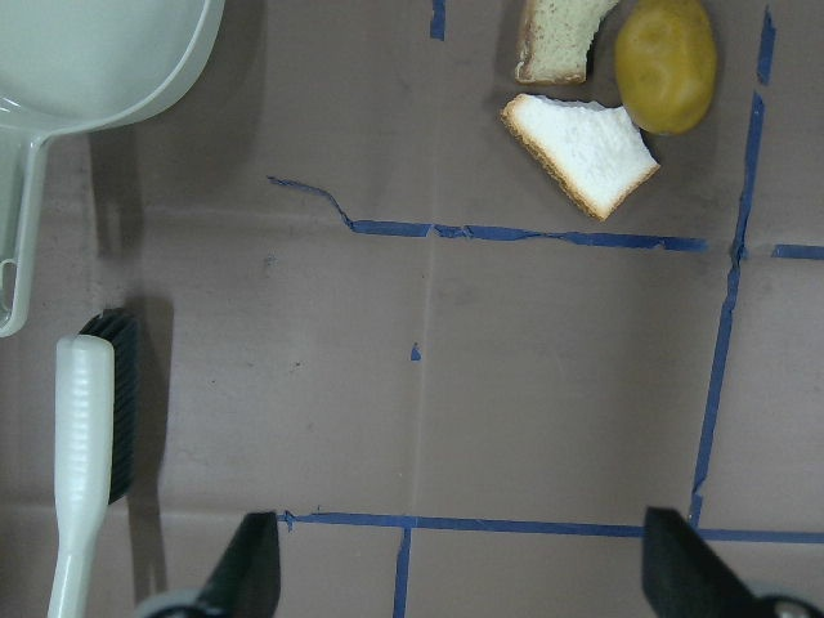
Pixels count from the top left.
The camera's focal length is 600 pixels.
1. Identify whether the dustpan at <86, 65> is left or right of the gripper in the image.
From what I can see, left.
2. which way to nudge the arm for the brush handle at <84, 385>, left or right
That's left.
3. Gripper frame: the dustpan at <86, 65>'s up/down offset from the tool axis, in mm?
Move 201 mm up.
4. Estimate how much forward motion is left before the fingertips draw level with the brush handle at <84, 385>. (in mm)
About 247 mm along the axis.
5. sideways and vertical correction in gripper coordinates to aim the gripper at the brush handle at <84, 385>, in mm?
You'd move 238 mm left and 22 mm down.
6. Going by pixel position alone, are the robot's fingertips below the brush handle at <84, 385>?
Yes.
